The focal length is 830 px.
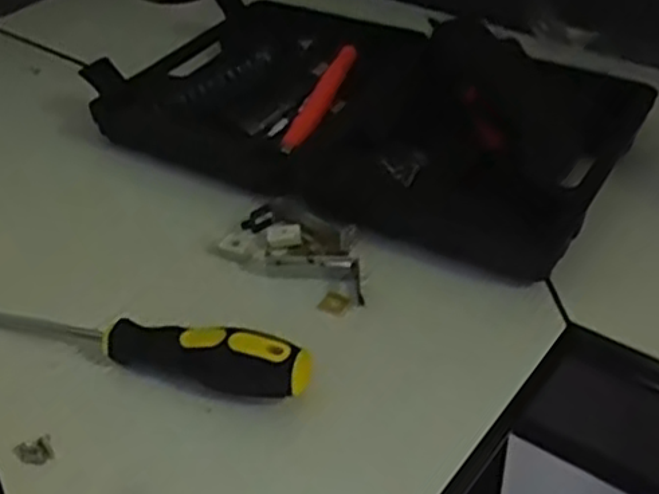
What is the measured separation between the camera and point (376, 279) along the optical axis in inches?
17.84

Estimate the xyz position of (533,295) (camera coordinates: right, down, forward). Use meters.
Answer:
(0.110, 0.026, 0.448)

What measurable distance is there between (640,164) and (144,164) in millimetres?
337

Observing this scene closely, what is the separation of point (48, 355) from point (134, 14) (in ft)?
1.500

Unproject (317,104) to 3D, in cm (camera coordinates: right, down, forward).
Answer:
(-0.8, -9.8, 56.6)

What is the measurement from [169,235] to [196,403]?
0.141 metres

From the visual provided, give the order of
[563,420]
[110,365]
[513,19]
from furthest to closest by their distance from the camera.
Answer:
1. [513,19]
2. [563,420]
3. [110,365]

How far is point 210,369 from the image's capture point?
40.1cm

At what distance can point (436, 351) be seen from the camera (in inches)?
17.06

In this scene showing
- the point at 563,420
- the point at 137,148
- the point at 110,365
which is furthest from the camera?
the point at 137,148

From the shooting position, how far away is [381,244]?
472mm

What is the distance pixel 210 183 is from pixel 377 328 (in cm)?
16.8

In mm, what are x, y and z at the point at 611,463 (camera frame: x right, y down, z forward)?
(174, 134, 515)

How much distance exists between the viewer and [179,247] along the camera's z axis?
19.72 inches

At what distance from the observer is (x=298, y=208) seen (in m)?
0.500

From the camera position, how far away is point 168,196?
0.536 metres

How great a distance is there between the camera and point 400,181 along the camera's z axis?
20.36 inches

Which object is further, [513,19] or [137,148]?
[513,19]

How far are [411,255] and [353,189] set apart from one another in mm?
63

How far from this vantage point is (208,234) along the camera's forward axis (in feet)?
1.643

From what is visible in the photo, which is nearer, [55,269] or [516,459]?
[55,269]

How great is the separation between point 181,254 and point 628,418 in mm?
272

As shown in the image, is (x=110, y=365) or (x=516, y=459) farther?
(x=516, y=459)
